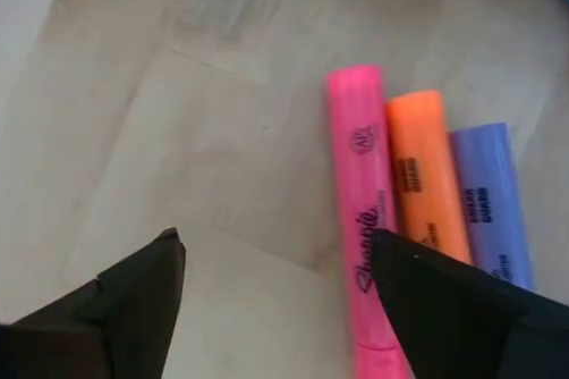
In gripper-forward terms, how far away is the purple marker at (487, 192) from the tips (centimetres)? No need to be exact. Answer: 1 centimeter.
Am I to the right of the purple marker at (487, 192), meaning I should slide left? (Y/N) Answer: N.
